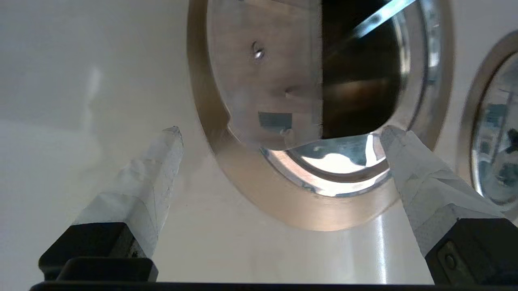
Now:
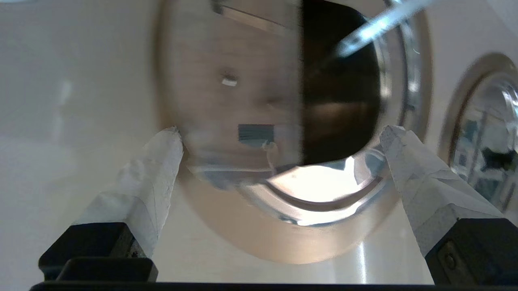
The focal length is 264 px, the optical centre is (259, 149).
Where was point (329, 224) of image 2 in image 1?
[348, 195]
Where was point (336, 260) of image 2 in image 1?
[354, 230]
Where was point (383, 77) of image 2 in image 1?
[402, 54]
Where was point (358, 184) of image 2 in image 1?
[377, 159]
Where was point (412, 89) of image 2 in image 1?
[433, 63]
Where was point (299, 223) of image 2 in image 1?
[320, 192]
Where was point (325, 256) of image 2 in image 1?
[344, 226]
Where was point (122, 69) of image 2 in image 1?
[164, 44]
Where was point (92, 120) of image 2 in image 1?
[139, 89]
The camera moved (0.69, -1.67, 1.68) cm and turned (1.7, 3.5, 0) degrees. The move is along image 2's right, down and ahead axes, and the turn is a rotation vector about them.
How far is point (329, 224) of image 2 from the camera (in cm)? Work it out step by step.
In image 1: (348, 195)
Lens distortion: small
Corrected for the turn = (348, 195) rotated by (-1.7, -3.5, 0) degrees = (331, 202)
Parallax in y = 202 - 224 = -22 px
Pixels from centre = 202 - 149 = 53 px
Depth = (focal length * move down - pixels from centre * move ahead) / parallax = (264 * (-1.67) - 53 * 1.68) / (-22) = (-440.88 - 89.04) / (-22) = -529.92 / (-22) = 24.1 cm
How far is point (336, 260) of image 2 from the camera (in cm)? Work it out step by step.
In image 1: (354, 230)
Lens distortion: small
Corrected for the turn = (354, 230) rotated by (-1.7, -3.5, 0) degrees = (337, 237)
Parallax in y = 237 - 260 = -23 px
Pixels from centre = 237 - 149 = 88 px
Depth = (focal length * move down - pixels from centre * move ahead) / parallax = (264 * (-1.67) - 88 * 1.68) / (-23) = (-440.88 - 147.84) / (-23) = -588.72 / (-23) = 25.6 cm
